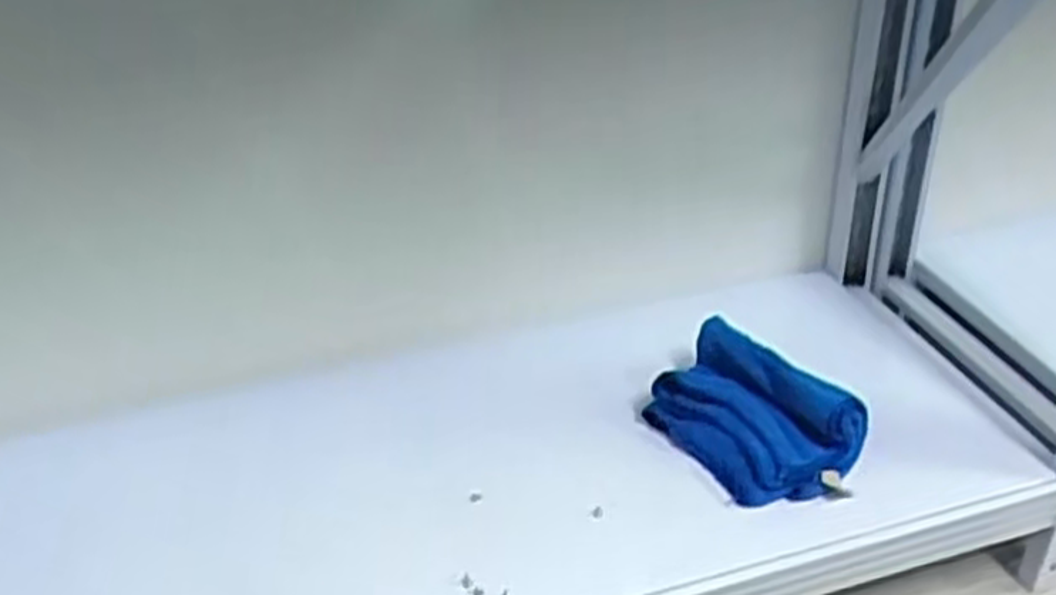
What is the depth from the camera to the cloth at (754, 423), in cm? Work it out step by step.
Opposite edges: (652, 380), (849, 495)
Real size across the line of sight ≈ 20.3 cm
Size in the image = √((849 - 652)² + (495 - 380)²) = 228 px
Focal length ≈ 1030 px
Distance = focal length × real size / size in the image = 1030 × 20.3 / 228 = 91.7 cm
